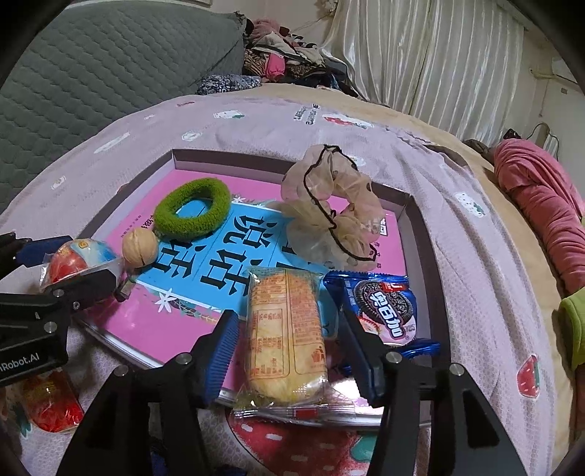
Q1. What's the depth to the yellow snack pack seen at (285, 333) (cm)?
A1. About 11 centimetres

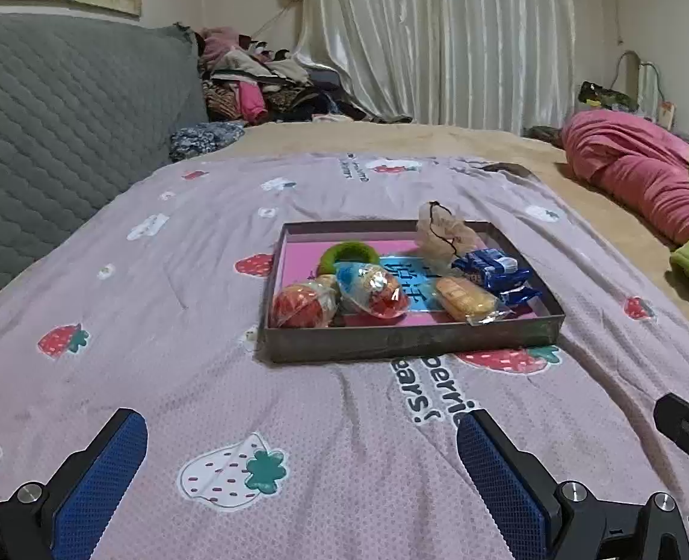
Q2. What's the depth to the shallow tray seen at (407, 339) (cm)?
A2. About 33 centimetres

